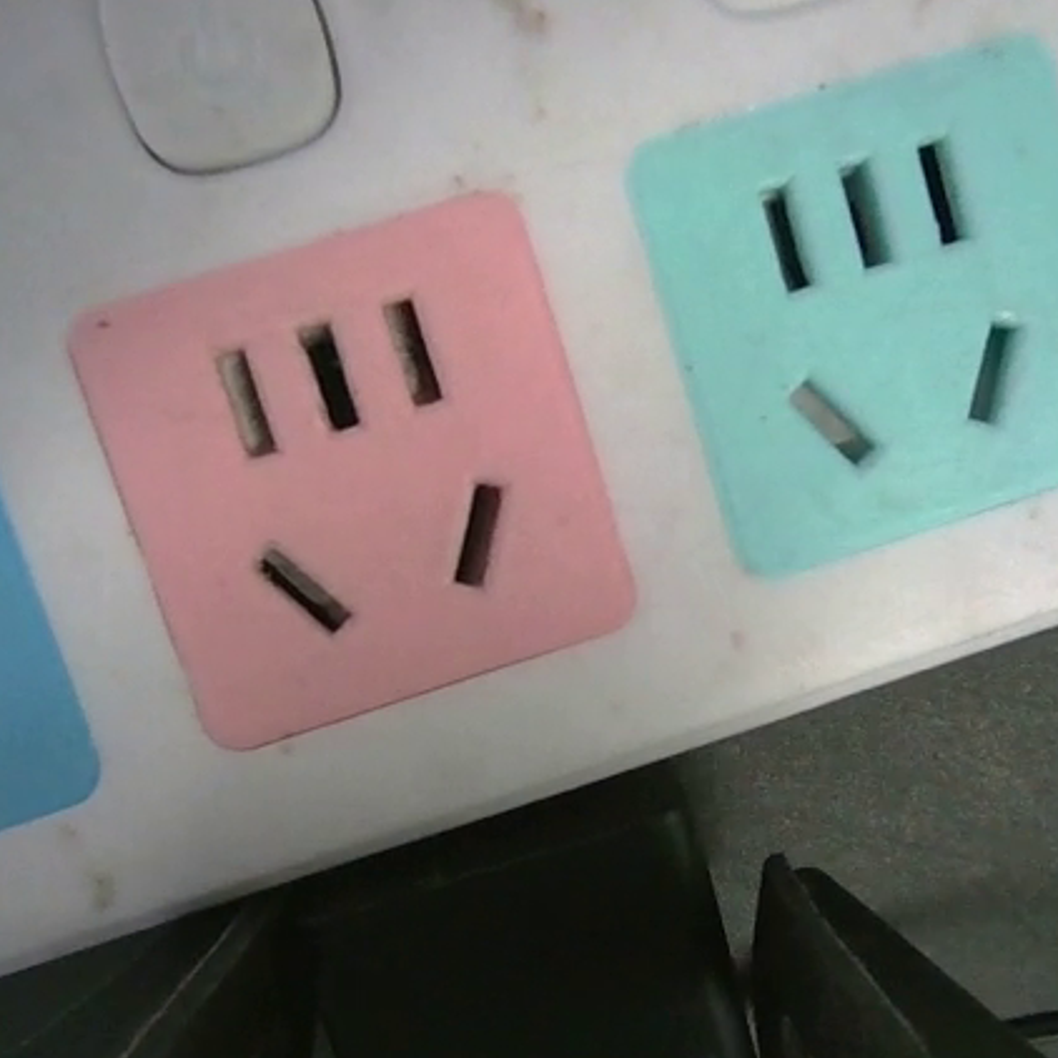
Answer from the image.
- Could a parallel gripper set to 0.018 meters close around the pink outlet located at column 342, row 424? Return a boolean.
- False
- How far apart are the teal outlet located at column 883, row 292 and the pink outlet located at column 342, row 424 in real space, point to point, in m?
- Approximately 0.043 meters
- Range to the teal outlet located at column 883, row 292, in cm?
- Approximately 7.6 centimeters
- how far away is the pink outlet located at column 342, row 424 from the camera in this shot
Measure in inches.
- Approximately 2.9 inches
